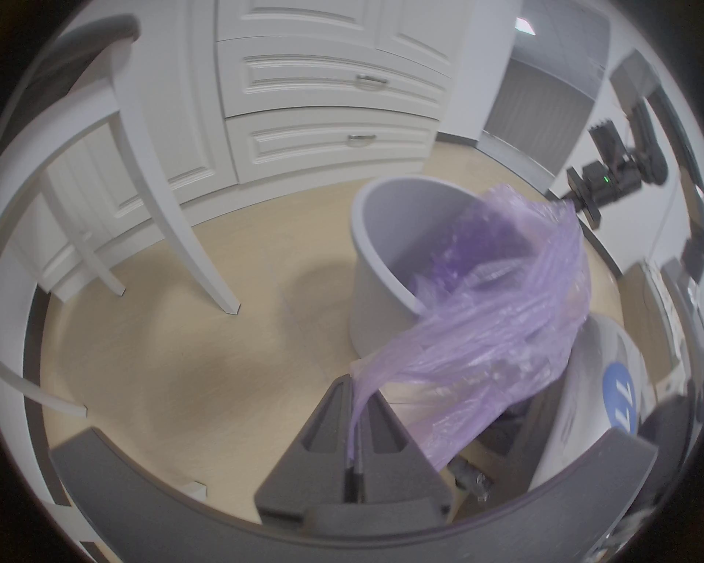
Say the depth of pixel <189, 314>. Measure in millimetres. 309 mm
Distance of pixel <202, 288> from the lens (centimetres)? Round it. 35 cm
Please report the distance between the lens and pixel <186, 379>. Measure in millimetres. 243 mm
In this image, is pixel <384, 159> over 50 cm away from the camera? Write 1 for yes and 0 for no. 1
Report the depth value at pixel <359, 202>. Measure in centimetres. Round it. 16 cm
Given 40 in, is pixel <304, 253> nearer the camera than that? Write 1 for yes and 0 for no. 1
